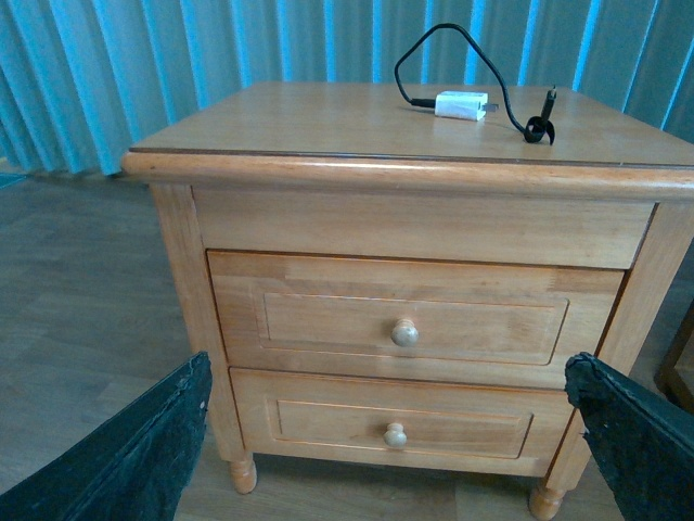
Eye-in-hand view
the spot at (545, 343) depth (inches)	16
depth reading for the spot at (596, 238) (inches)	14
depth of the spot at (616, 282) (inches)	14
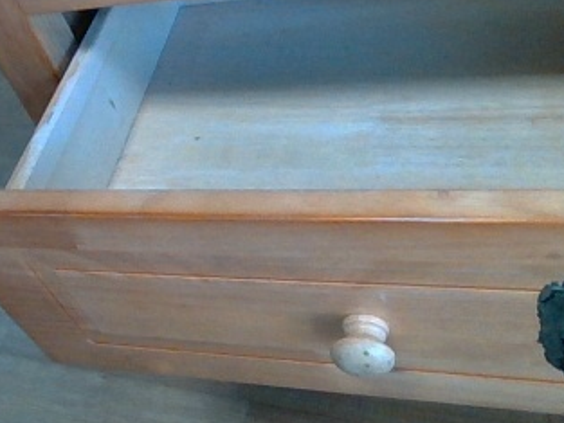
the spot at (42, 63) depth (inches)	16
depth reading for the spot at (500, 301) (inches)	11
depth of the spot at (427, 202) (inches)	10
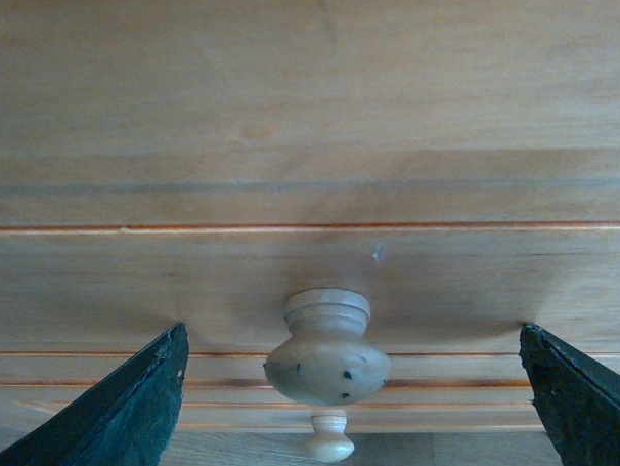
the spot at (135, 439) depth (inches)	3
depth reading for the spot at (360, 316) (inches)	3
depth of the spot at (363, 385) (inches)	3
